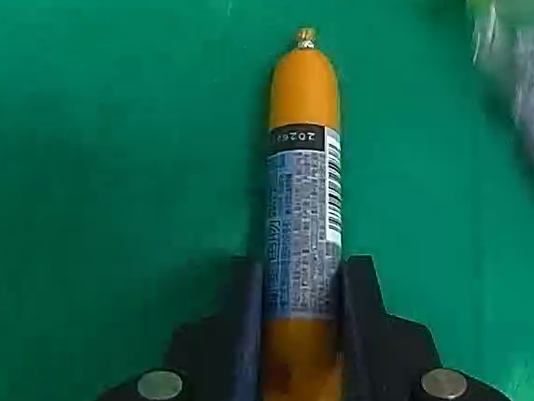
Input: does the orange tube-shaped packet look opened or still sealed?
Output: it looks still sealed, with the end you can see pinched shut.
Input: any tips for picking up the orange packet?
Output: grip it gently around the middle so you don't squash it or split the wrapper.
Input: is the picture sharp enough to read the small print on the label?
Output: no, the image is too soft and low-res to make out the small print.
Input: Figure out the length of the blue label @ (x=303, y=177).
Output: 4 centimetres
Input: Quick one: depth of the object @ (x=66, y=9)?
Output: 15 centimetres
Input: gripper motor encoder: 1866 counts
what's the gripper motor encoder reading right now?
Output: it's reading 1866 counts.
